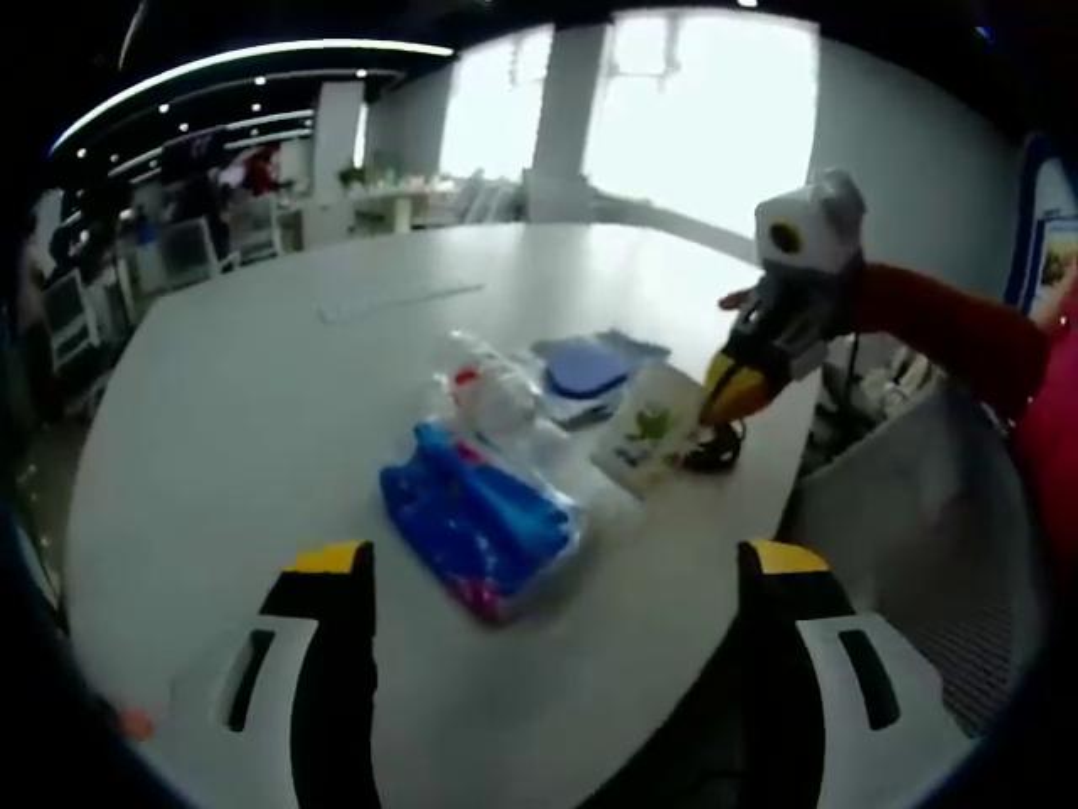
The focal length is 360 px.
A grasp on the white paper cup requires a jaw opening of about 4.9 cm.
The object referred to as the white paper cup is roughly 8.0 cm long.
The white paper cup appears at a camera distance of 21.6 cm.
